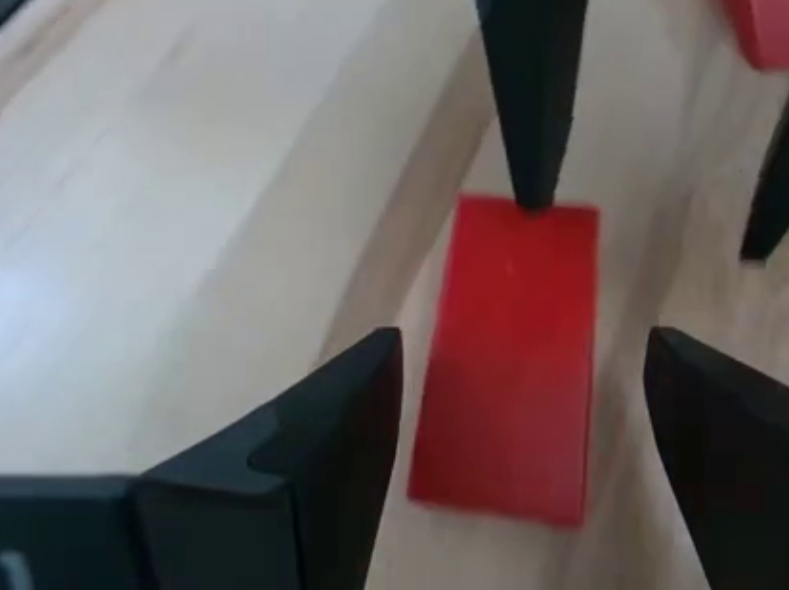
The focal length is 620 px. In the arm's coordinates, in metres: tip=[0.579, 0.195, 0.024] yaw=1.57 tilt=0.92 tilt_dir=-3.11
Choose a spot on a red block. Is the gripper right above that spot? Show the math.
Red block: at (501, 447)
Going straight down, the gripper lands at: (524, 353)
Offset right in the picture ≈ -0.004 m
Offset up in the picture ≈ -0.016 m
Picture right, in the arm's axes = (cos(yaw), sin(yaw)) = (cos(1.57), sin(1.57)) = (0.001, 1.000)
Picture up, in the arm's axes = (-sin(yaw), cos(yaw)) = (-1.000, 0.001)
Move = offset right × picture right + offset up × picture up = -0.004 × (0.001, 1.000) + (-0.016) × (-1.000, 0.001) = (0.016, -0.004) m
Goal = tip + move = (0.579, 0.195) + (0.016, -0.004) = (0.595, 0.191) m
Distance to move = √(0.016² + (-0.004)²) = 0.016 m
Lined up (within 0.02 m)? 0.016 < 0.02, so yes
